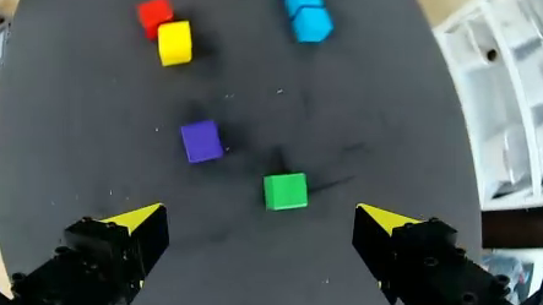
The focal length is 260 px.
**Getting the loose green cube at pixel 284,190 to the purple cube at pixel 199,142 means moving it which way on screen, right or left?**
left

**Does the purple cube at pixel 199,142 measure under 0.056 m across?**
Yes

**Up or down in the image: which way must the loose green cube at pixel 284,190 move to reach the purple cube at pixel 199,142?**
up

